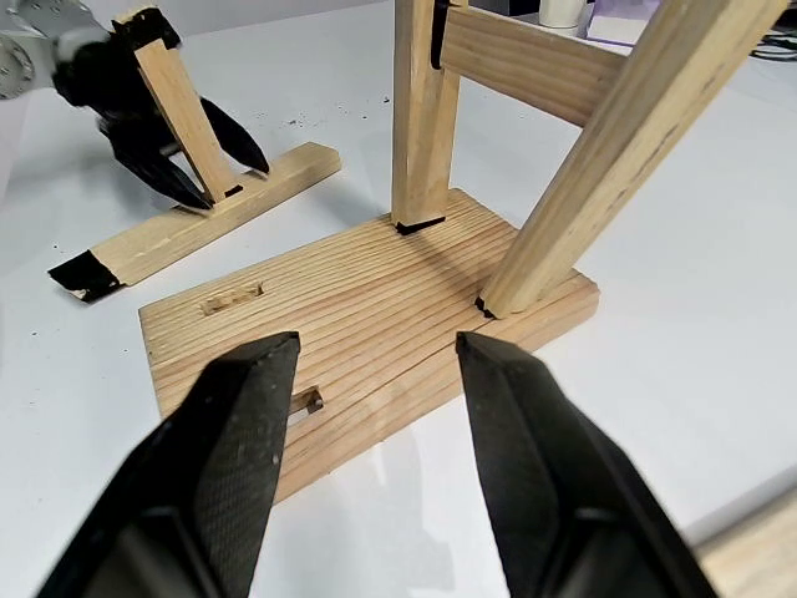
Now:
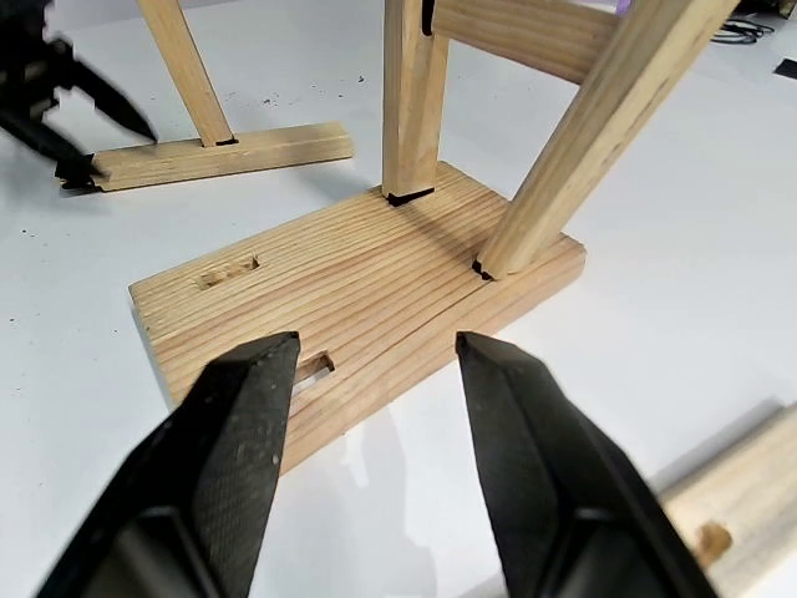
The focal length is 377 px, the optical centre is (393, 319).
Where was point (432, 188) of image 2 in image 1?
[443, 217]
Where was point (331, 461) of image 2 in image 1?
[317, 499]
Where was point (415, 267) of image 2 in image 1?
[416, 300]
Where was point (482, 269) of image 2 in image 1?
[485, 307]
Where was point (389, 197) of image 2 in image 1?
[398, 226]
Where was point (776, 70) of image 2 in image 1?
out of view
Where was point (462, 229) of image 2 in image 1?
[469, 262]
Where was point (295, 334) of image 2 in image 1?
on the gripper
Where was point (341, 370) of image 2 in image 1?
[330, 407]
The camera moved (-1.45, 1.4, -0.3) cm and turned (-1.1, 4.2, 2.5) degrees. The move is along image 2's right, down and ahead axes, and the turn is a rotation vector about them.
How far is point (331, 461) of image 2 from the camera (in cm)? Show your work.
Match in image 1: (317, 499)
Lens distortion: small
Without the rotation = (317, 499) rotated by (1.1, -4.2, -2.5) degrees = (296, 497)
Shift in y = 497 - 461 = 36 px
Pixels from centre = 497 - 319 = 178 px
Depth = (focal length * move down - pixels from centre * move ahead) / shift = (377 * 1.4 - 178 * (-0.3)) / 36 = (527.8 - (-53.4)) / 36 = 581.2 / 36 = 16.1 cm
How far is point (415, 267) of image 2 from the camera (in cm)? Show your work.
Match in image 1: (416, 300)
Lens distortion: small
Without the rotation = (416, 300) rotated by (1.1, -4.2, -2.5) degrees = (387, 292)
Shift in x = 387 - 415 = -28 px
Pixels from centre = 387 - 393 = -6 px
Depth = (focal length * move right - pixels from centre * move ahead) / shift = (377 * (-1.45) - (-6) * (-0.3)) / (-28) = (-546.65 - 1.8) / (-28) = -548.45 / (-28) = 19.6 cm
